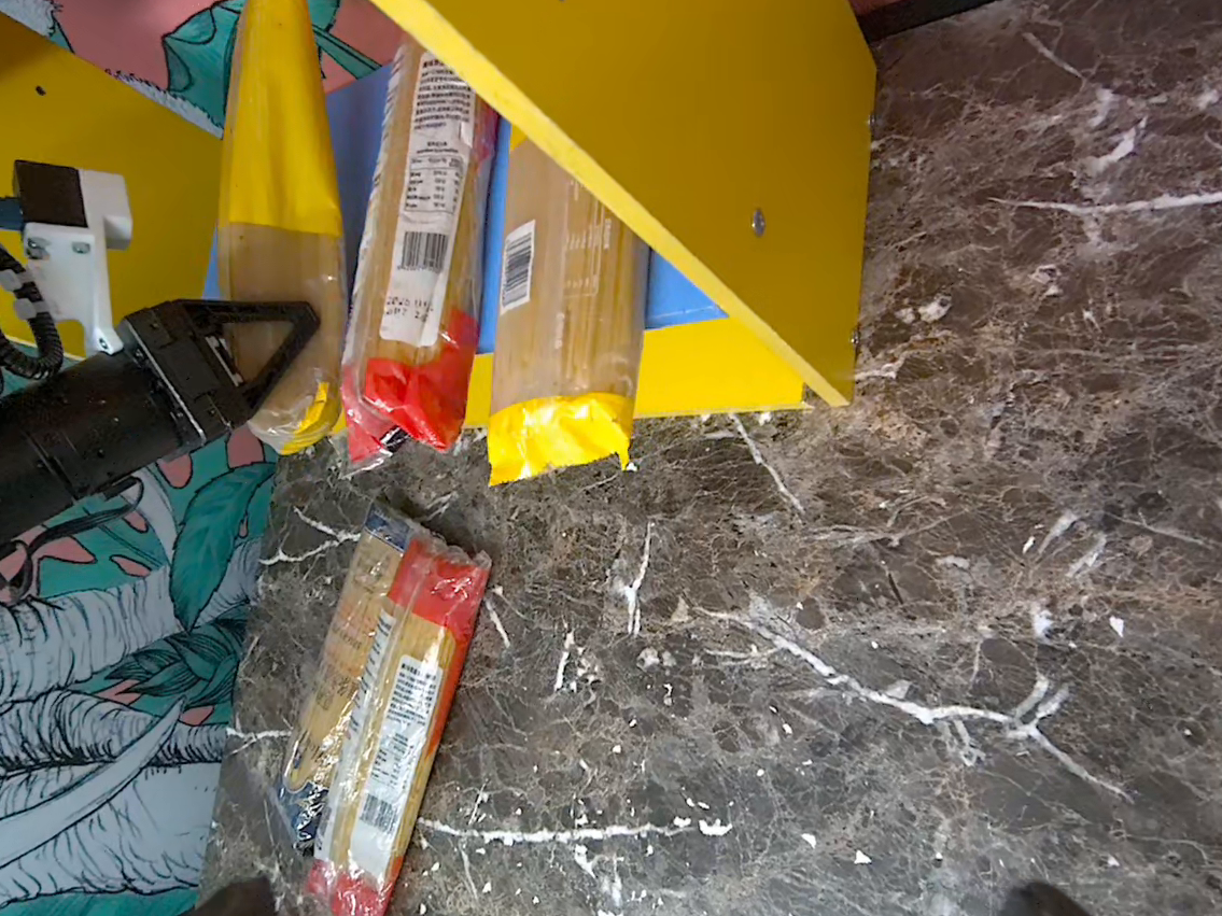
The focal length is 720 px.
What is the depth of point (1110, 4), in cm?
37.7
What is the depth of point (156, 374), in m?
0.362
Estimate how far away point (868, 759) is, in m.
0.381
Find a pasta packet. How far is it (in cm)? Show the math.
Position in the image: (435, 600)
Endpoints: (347, 729), (433, 755)
Span in pixels = sqrt((433 - 347)^2 + (755 - 729)^2) = 90 px
Real span: about 7.1 cm
Depth = focal length * real span / span in pixels = 720 * 7.1 / 90 = 56.8 cm
